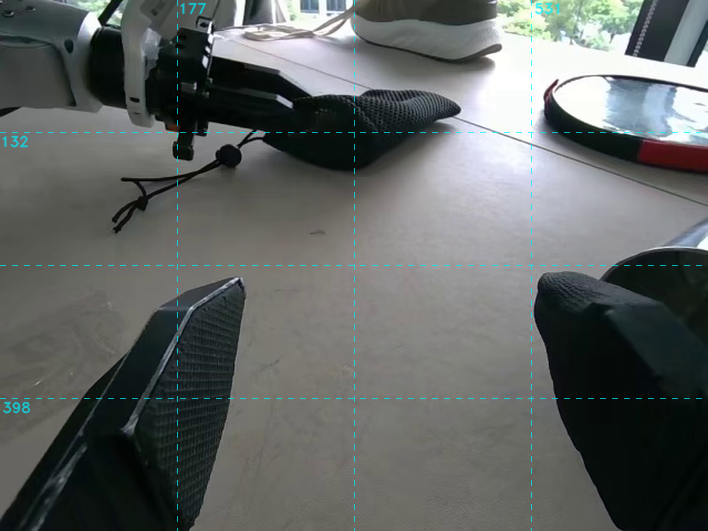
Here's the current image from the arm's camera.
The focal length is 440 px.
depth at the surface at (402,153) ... 341 millimetres
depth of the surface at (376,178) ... 306 millimetres
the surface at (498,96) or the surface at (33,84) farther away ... the surface at (498,96)
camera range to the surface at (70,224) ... 253 millimetres
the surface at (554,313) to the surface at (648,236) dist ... 208 millimetres
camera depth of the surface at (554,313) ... 86 millimetres
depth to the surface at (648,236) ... 246 millimetres
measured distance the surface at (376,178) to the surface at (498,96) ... 230 millimetres
